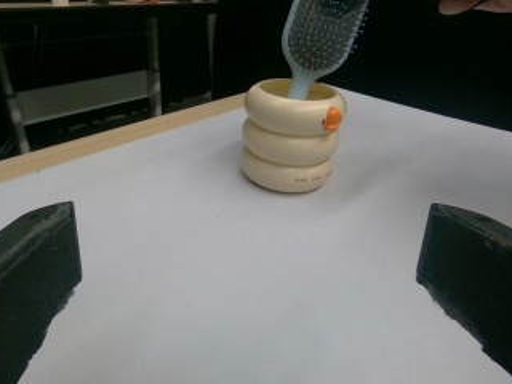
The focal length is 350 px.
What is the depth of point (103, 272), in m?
0.265
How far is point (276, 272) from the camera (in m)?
0.274
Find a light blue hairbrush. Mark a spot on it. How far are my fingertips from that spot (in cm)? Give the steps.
Where the fingertips would meet: pixel (247, 214), depth ~ 11.4 cm
Light blue hairbrush: pixel (324, 21), depth ~ 33.9 cm
Ahead = object depth - fingertip depth = 33.9 - 11.4 = 22.5 cm
Right of the fingertips ~ 9.5 cm
Down from the fingertips ~ -17.5 cm
Straight-line distance = sqrt(ahead**2 + right**2 + down**2) = sqrt(22.5**2 + 9.5**2 + (-17.5)**2) = 30.0 cm
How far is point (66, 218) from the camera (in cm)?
8.0
